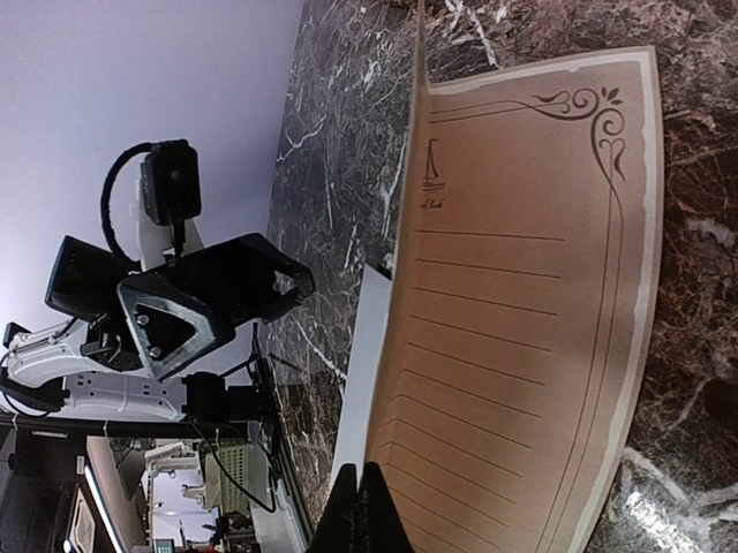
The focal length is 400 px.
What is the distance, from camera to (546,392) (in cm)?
12.7

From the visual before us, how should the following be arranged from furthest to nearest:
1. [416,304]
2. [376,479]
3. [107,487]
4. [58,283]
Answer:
1. [107,487]
2. [58,283]
3. [416,304]
4. [376,479]

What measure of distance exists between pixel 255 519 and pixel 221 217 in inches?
28.44

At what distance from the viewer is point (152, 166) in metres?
0.218

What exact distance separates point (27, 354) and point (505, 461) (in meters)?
0.497

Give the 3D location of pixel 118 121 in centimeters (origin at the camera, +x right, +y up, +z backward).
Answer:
(-43.2, 28.1, -58.4)

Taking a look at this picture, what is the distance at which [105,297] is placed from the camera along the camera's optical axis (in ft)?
0.890

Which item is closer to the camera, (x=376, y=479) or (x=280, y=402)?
(x=376, y=479)

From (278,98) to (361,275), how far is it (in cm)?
52.2

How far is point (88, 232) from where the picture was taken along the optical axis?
2.065ft

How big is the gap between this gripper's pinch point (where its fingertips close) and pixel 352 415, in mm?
208

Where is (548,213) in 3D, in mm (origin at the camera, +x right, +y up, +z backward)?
(69, 23, -131)

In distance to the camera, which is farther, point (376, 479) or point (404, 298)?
point (404, 298)

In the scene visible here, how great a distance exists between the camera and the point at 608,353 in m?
0.105

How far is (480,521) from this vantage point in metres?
0.150

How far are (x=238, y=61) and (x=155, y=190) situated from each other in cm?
52.8

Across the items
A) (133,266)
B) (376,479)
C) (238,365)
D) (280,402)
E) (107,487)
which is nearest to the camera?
(376,479)

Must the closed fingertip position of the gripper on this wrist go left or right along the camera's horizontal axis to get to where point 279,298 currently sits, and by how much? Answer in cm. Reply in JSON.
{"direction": "left", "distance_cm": 5.3}

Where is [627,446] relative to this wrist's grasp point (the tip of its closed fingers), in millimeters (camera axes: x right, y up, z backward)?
(82, 0, -1)

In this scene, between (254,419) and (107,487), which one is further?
(107,487)

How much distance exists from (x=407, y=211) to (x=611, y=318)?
14.0 cm

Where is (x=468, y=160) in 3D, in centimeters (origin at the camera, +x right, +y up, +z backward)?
(5.2, 5.5, -17.6)

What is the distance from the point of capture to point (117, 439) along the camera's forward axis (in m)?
0.944

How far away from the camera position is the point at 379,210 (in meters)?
0.267

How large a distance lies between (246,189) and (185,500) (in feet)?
13.616

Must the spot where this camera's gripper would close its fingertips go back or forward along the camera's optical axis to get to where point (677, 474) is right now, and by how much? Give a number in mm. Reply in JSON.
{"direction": "back", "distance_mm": 17}

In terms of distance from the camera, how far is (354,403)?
0.957ft
